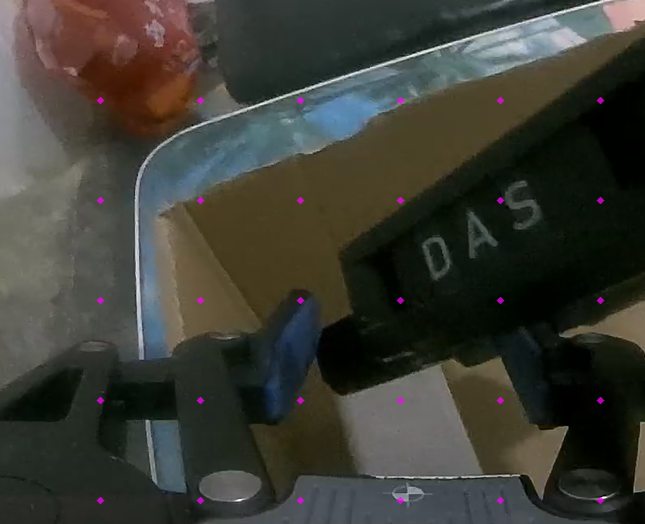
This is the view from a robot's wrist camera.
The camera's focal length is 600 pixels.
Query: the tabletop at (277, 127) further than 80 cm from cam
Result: no
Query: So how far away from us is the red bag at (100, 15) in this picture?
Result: about 86.3 cm
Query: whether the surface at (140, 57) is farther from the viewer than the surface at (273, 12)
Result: yes
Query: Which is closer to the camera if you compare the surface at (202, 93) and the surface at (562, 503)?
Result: the surface at (562, 503)
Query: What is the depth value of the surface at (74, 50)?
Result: about 88.5 cm
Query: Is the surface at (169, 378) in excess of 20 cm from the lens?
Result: no
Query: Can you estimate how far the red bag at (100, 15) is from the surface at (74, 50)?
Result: about 7.2 cm
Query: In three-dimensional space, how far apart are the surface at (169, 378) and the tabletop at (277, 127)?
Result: about 27.4 cm
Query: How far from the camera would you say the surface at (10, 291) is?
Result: about 99.2 cm
